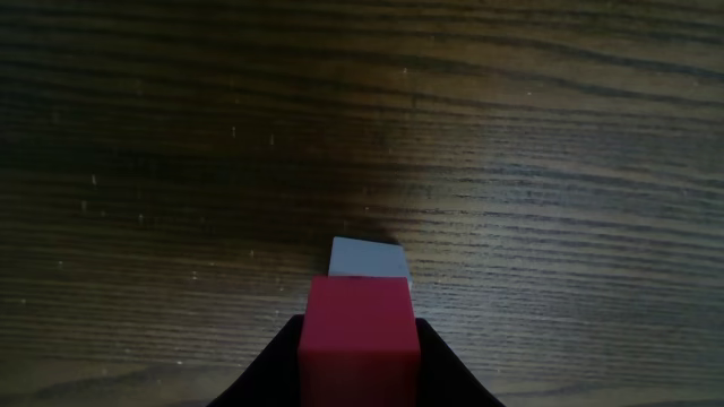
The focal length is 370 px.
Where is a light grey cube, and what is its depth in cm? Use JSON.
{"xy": [369, 258], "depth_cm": 12.4}
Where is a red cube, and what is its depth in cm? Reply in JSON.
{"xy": [359, 345], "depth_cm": 7.7}
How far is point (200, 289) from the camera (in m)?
0.142
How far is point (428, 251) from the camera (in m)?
0.137
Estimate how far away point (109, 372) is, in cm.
15.4
